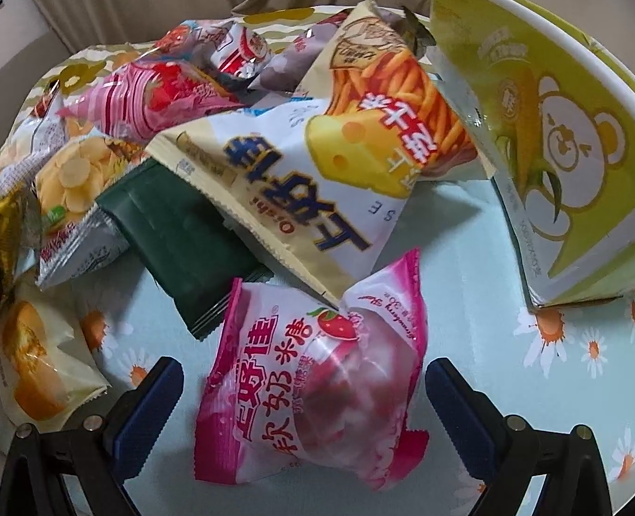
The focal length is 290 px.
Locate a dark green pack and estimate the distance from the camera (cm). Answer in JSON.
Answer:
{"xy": [180, 235], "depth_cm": 13.1}

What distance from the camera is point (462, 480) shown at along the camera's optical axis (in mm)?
92

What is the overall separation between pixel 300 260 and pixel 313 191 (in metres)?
0.031

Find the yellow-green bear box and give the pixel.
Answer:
(583,146)

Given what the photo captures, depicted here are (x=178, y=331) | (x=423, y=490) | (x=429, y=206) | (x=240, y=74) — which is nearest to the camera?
(x=423, y=490)

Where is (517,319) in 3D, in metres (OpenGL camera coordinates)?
(0.120, -0.034, -0.140)

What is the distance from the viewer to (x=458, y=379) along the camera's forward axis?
0.279ft

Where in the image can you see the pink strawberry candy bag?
(316, 385)

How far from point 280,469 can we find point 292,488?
0.012 m

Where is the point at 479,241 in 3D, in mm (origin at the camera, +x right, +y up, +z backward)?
(102, 12, -161)

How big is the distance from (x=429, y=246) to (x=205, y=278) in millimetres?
125

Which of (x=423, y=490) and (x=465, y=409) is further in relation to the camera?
(x=423, y=490)

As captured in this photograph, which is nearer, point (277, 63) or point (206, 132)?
point (206, 132)

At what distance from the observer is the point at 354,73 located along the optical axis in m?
0.104

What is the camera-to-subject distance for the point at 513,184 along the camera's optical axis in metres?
0.151

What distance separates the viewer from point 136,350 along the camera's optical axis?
5.01 inches

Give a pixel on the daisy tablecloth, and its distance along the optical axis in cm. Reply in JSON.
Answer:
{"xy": [489, 287], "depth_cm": 14.8}

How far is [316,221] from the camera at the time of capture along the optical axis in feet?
0.366

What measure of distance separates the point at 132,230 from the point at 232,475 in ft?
0.412

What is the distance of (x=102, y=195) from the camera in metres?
0.116

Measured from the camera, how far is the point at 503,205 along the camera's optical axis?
17.5cm
